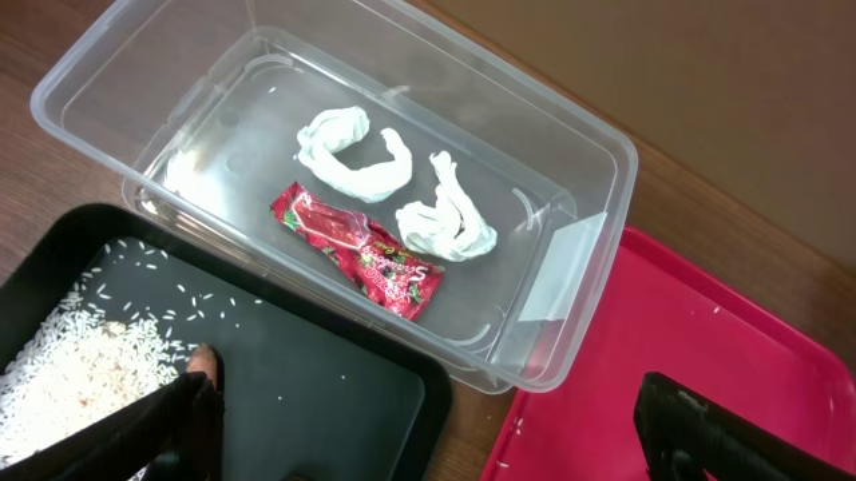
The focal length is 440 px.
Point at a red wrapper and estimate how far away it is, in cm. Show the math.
Location: (391, 274)
Opposite edges: (282, 195), (429, 299)
Span in pixels = √((429 − 282)² + (299 − 195)²) = 180 px
Real span ≈ 13.4 cm
Depth = focal length × real span / span in pixels = 440 × 13.4 / 180 = 32.8 cm
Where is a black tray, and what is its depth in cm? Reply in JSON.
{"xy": [340, 398], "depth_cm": 30.6}
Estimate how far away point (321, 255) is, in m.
0.32
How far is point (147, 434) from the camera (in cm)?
7.2
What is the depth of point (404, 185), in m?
0.35
